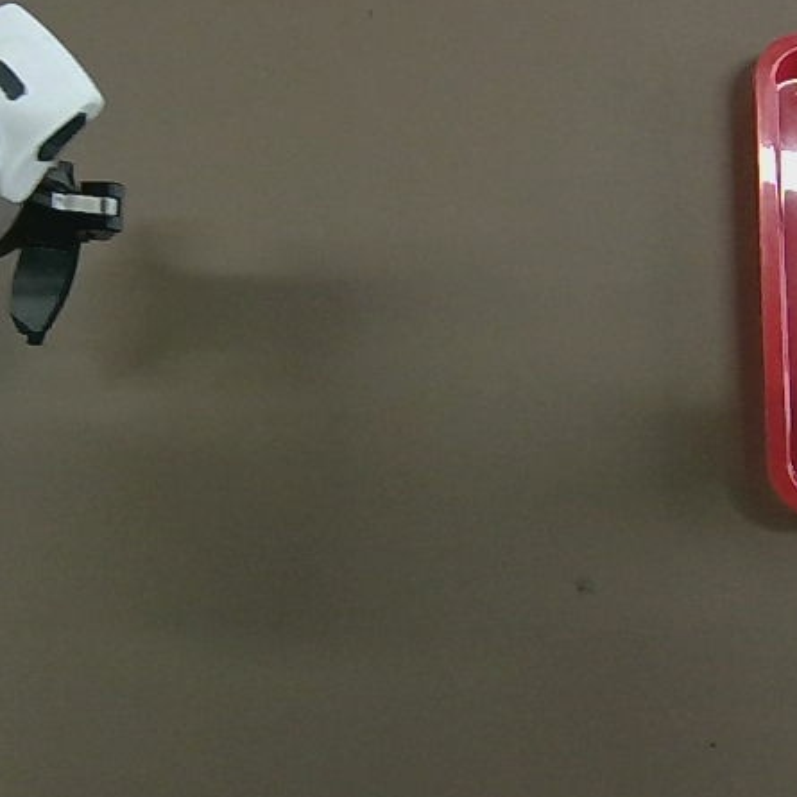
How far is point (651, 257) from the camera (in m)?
0.857
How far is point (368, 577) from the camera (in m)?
0.836
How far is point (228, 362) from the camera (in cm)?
85.0
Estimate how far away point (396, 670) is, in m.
0.825
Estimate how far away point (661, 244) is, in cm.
85.9
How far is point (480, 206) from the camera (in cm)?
86.5
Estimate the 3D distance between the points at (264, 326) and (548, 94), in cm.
26.2
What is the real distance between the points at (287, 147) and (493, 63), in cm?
15.9
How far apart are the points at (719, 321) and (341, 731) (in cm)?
37.9
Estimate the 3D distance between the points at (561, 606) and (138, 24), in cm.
50.5
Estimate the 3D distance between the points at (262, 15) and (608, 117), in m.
0.258
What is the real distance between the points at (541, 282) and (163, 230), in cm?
26.8
